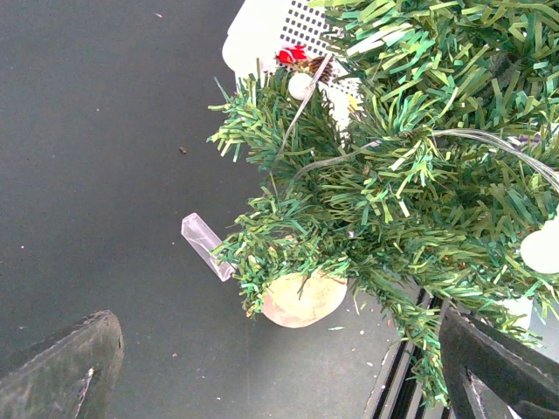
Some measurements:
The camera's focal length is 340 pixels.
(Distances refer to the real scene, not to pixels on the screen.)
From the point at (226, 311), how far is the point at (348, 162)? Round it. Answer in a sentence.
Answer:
From the point at (226, 311) to the point at (348, 162) it is 0.27 m.
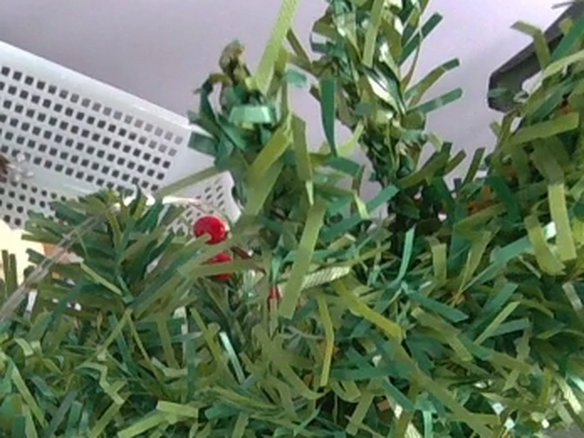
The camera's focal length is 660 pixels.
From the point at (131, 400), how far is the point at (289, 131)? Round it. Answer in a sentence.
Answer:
From the point at (131, 400) to the point at (289, 131) it is 0.07 m.
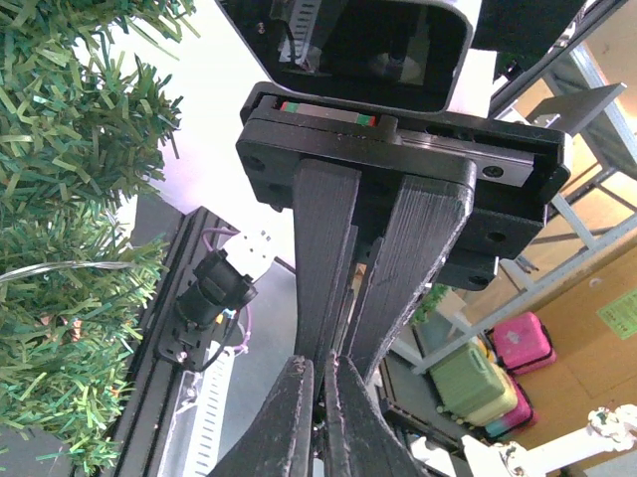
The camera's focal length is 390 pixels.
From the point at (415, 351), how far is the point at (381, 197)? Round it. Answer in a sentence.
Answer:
From the point at (415, 351) to the point at (381, 197) it is 2.95 m.
